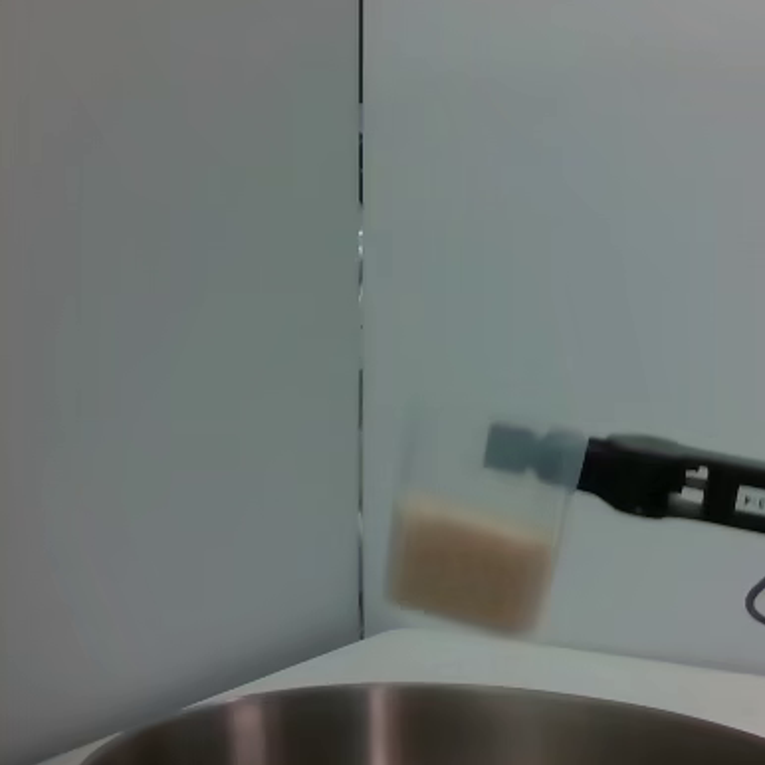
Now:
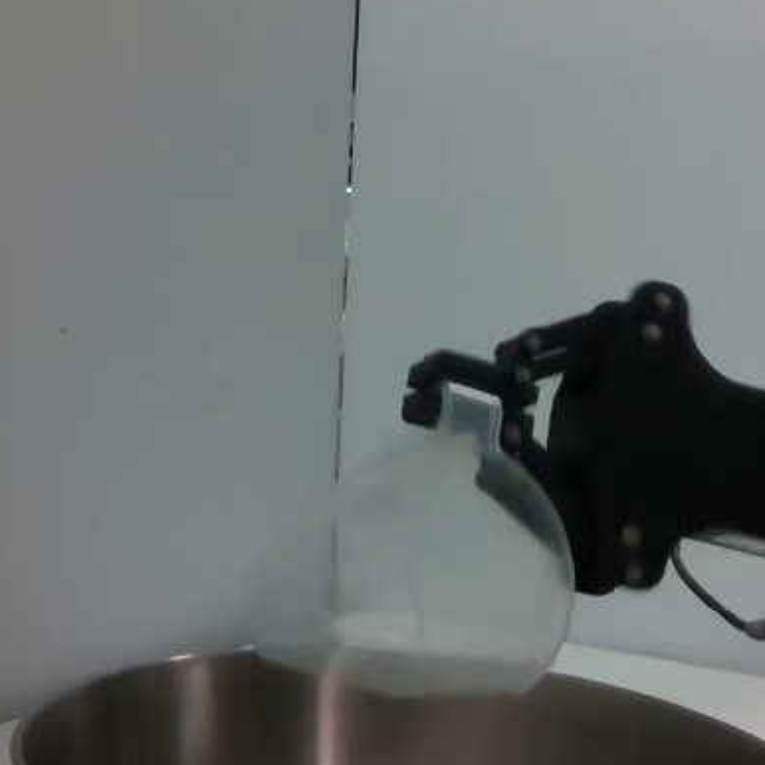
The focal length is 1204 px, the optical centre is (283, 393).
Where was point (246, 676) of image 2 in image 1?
[296, 715]
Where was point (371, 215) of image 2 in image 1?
[384, 220]
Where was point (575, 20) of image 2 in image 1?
[584, 14]
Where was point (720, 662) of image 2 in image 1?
[764, 660]
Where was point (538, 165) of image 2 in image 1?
[552, 162]
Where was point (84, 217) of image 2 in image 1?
[98, 240]
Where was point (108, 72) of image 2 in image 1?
[115, 92]
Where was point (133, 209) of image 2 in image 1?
[147, 229]
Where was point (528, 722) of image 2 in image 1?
[587, 749]
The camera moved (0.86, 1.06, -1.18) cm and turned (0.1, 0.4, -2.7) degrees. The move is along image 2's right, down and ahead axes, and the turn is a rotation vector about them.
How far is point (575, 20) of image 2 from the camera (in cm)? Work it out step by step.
In image 1: (584, 14)
Lens distortion: small
Corrected for the turn = (584, 14) rotated by (-0.1, -0.4, 2.7) degrees = (592, 31)
Disparity in x = 592 - 575 = 17 px
Pixels from centre = 592 - 283 = 309 px
Depth = (focal length * move right - pixels from centre * move ahead) / disparity = (1204 * 0.86 - 309 * (-1.18)) / 17 = (1035.44 - (-364.62)) / 17 = 1400.06 / 17 = 82.4 cm
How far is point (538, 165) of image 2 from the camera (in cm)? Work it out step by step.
In image 1: (552, 162)
Lens distortion: small
Corrected for the turn = (552, 162) rotated by (-0.1, -0.4, 2.7) degrees = (554, 177)
Disparity in x = 554 - 538 = 16 px
Pixels from centre = 554 - 283 = 271 px
Depth = (focal length * move right - pixels from centre * move ahead) / disparity = (1204 * 0.86 - 271 * (-1.18)) / 16 = (1035.44 - (-319.78)) / 16 = 1355.22 / 16 = 84.7 cm
